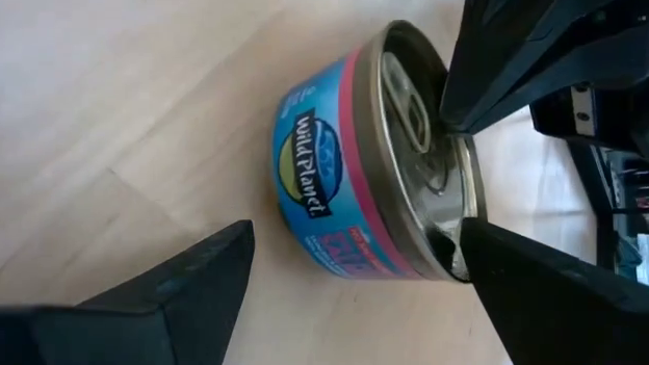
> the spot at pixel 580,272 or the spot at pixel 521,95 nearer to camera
spot at pixel 580,272
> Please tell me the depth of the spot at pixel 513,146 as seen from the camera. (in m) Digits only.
0.302
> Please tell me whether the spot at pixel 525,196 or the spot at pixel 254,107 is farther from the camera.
spot at pixel 525,196
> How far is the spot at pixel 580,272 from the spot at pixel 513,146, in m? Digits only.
0.266
